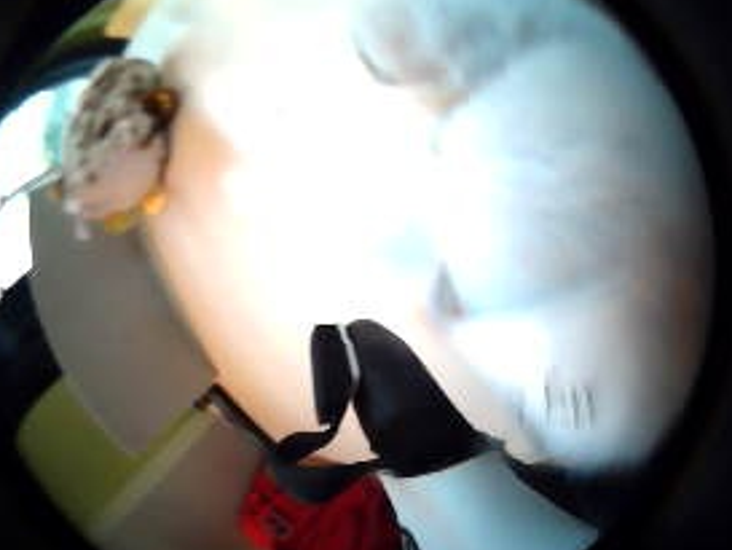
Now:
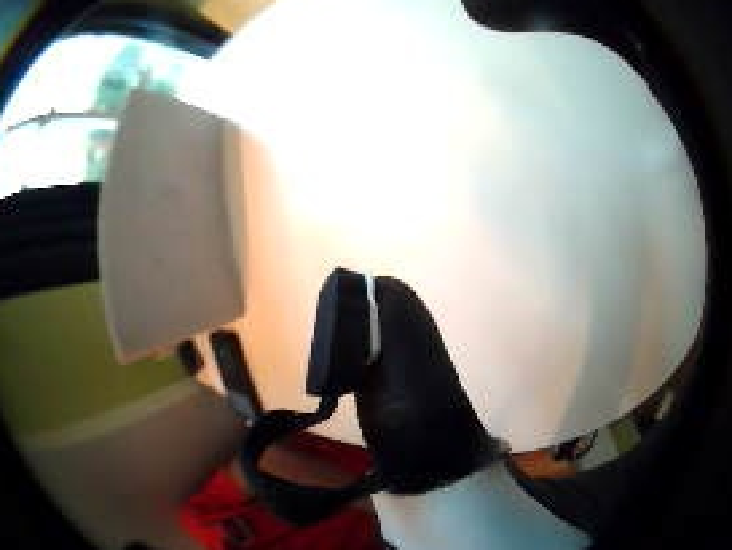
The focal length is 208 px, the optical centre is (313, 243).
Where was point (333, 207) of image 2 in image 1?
[257, 304]
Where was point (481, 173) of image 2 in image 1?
[477, 253]
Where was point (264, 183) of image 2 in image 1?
[179, 263]
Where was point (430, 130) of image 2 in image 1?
[371, 175]
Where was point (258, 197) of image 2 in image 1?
[182, 278]
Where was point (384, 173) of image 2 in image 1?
[305, 262]
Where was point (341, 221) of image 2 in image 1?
[272, 320]
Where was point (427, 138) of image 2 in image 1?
[367, 194]
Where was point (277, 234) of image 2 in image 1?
[216, 321]
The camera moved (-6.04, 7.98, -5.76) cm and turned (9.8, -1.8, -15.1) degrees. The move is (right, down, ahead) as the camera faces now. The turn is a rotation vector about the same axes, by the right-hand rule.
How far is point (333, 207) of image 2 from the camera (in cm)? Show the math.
Same point in image 1: (257, 304)
Lens distortion: small
Corrected for the turn = (257, 304) rotated by (-9.8, 1.8, 15.1) degrees = (241, 327)
Disparity in y = 327 - 207 = 120 px
Pixels from centre = 327 - 243 = 84 px
Depth = (focal length * move down - pixels from centre * move ahead) / disparity = (208 * 7.98 - 84 * (-5.76)) / 120 = (1659.84 - (-483.84)) / 120 = 2143.68 / 120 = 17.9 cm
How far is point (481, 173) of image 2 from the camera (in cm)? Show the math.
Same point in image 1: (477, 253)
Lens distortion: too large to triangulate
Estimated depth ≈ 11.7 cm
